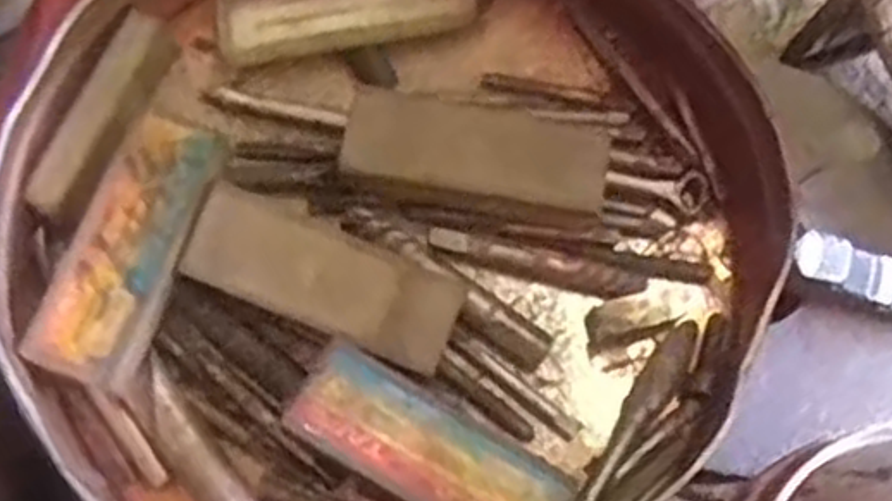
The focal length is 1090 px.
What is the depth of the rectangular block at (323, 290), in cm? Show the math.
Opposite edges: (195, 225), (451, 332)
True size ≈ 7.5 cm
Apparent size = sqrt((451 - 195)^2 + (332 - 225)^2) = 277 px
Depth = focal length * true size / apparent size = 1090 * 7.5 / 277 = 29.5 cm
